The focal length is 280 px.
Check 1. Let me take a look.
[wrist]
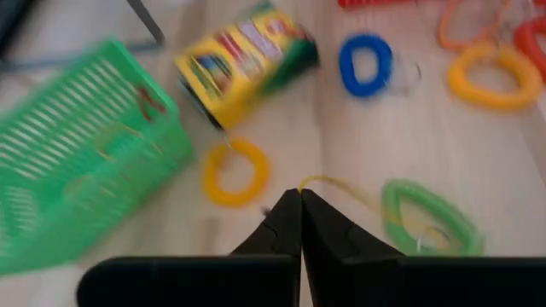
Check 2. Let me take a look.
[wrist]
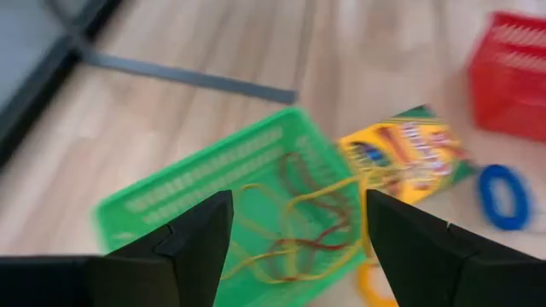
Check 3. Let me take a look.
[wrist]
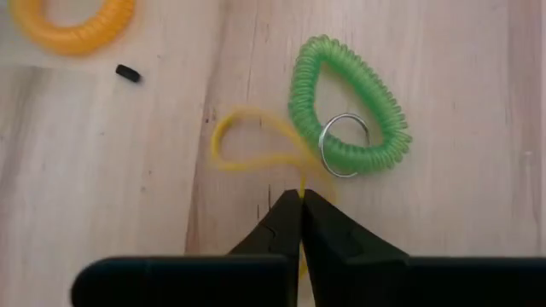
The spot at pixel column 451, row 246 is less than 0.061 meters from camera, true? No.
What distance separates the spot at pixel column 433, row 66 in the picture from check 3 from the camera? 0.114 meters.
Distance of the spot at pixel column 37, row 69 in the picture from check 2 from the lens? 0.265 meters.
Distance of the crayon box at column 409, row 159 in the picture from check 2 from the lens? 0.224 meters.
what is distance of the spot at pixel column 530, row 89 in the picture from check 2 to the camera 0.297 meters.
